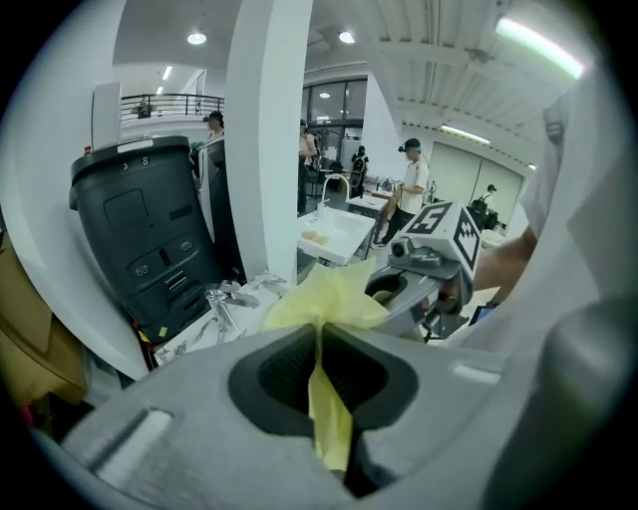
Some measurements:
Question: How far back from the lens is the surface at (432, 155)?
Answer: 336.5 centimeters.

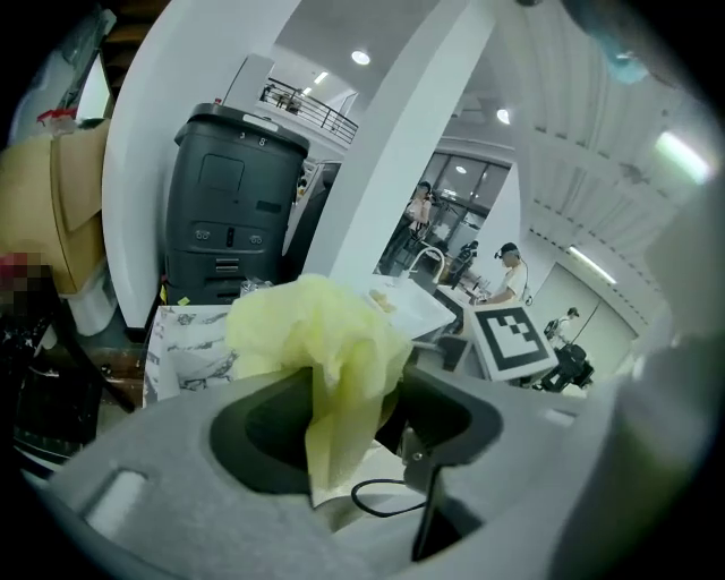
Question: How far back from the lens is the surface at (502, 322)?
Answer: 10.8 centimeters.

